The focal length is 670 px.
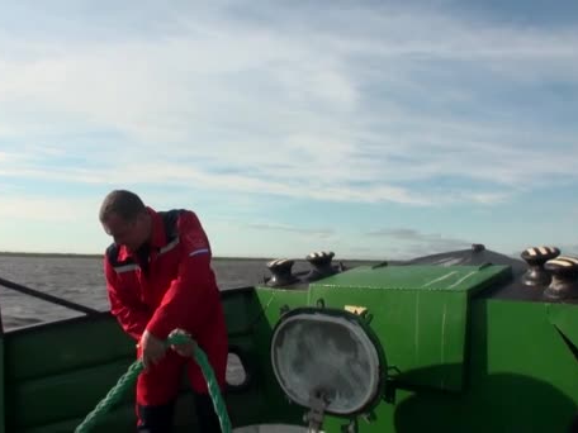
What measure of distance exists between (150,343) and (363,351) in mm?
949

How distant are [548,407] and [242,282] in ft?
105

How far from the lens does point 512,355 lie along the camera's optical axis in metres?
3.37

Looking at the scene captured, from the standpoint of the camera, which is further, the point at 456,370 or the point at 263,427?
the point at 263,427

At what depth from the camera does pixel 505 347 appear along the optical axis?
3390mm

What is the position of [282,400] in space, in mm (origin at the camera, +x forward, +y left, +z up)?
(4668, 49, -1290)

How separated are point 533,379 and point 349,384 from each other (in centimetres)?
97

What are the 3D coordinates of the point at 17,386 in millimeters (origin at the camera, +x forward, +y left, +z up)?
(4670, 1925, -1208)

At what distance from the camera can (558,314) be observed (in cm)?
324

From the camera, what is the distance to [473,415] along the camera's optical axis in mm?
3501

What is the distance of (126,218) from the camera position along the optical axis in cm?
327

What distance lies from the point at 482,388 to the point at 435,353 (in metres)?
0.29

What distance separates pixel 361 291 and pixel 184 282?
1093mm

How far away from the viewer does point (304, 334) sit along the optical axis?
3.14m

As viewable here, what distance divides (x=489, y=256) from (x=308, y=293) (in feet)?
5.01

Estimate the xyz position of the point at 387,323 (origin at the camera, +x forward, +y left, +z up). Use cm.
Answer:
(369, -54, -59)

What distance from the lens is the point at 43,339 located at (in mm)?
4699

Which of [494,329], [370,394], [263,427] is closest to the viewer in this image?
[370,394]

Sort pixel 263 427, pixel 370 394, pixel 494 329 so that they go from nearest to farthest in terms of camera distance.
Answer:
pixel 370 394 < pixel 494 329 < pixel 263 427

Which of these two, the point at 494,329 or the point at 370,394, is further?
the point at 494,329

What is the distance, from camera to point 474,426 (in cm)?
351

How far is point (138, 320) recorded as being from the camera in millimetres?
3854

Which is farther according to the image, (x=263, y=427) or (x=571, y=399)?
(x=263, y=427)
